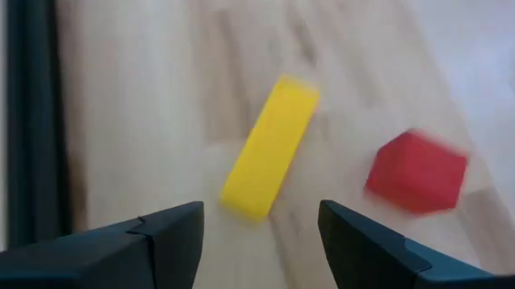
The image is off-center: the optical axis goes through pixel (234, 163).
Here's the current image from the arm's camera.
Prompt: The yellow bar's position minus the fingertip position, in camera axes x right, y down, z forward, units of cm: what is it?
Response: (0.7, -2.7, 3.3)

